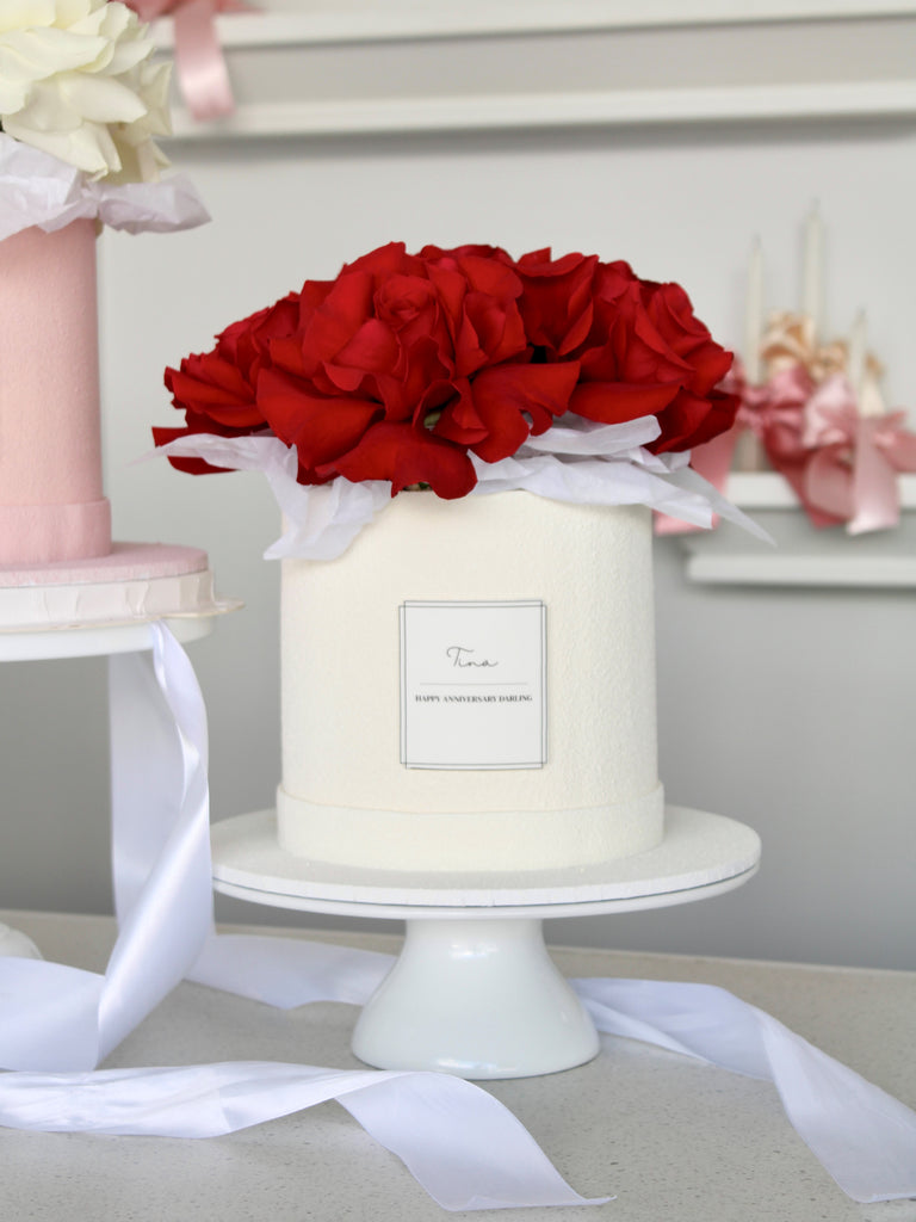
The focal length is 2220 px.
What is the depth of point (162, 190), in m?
1.010
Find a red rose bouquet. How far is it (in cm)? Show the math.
Position in the image: (457, 380)
Opposite edges: (168, 386), (730, 360)
Size in pixels = √((730 − 168)² + (386 − 360)²) = 563 px
Physical size ≈ 23.2 cm
Distance = focal length × physical size / size in pixels = 2220 × 23.2 / 563 = 91.5 cm
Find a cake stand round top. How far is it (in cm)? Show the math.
Position in the image: (552, 895)
Opposite edges: (215, 880), (757, 865)
Size in pixels = √((757 − 215)² + (880 − 865)²) = 542 px
Physical size ≈ 22.4 cm
Distance = focal length × physical size / size in pixels = 2220 × 22.4 / 542 = 91.7 cm
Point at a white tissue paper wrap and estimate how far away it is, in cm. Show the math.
Position in the image: (526, 469)
Opposite edges: (160, 450), (736, 508)
Size in pixels = √((736 − 160)² + (508 − 450)²) = 579 px
Physical size ≈ 24.3 cm
Distance = focal length × physical size / size in pixels = 2220 × 24.3 / 579 = 93.2 cm
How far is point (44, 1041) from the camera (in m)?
0.974
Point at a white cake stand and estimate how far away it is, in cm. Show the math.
Position in the image: (482, 938)
Opposite edges: (215, 887), (754, 872)
Size in pixels = √((754 − 215)² + (887 − 872)²) = 539 px
Physical size ≈ 23.3 cm
Distance = focal length × physical size / size in pixels = 2220 × 23.3 / 539 = 96.0 cm
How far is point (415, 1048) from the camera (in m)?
0.963
